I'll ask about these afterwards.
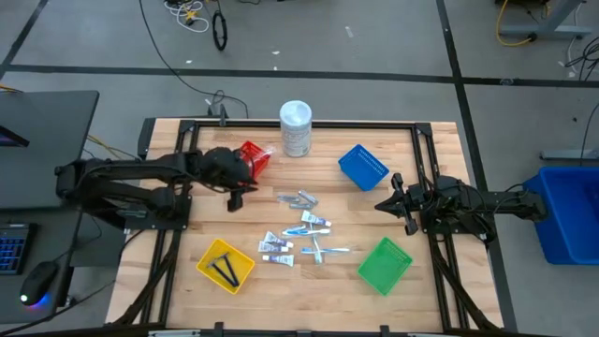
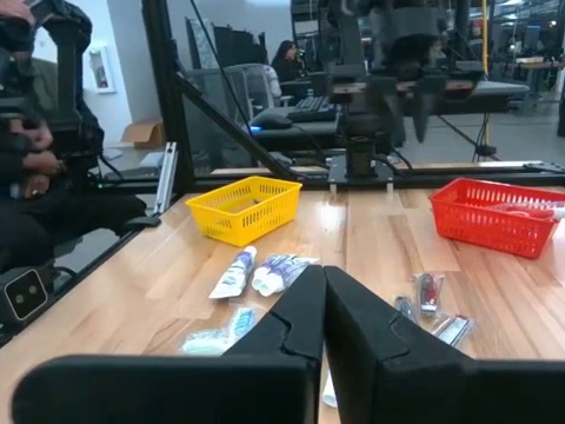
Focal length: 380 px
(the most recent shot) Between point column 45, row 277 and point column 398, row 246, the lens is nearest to point column 45, row 277.
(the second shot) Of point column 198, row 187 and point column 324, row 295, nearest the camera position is point column 324, row 295.
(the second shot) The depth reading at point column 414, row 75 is 454 mm.
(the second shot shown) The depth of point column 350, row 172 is 751 mm.
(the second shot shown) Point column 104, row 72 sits 5260 mm from the camera.
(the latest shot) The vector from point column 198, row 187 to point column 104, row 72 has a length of 5329 mm.
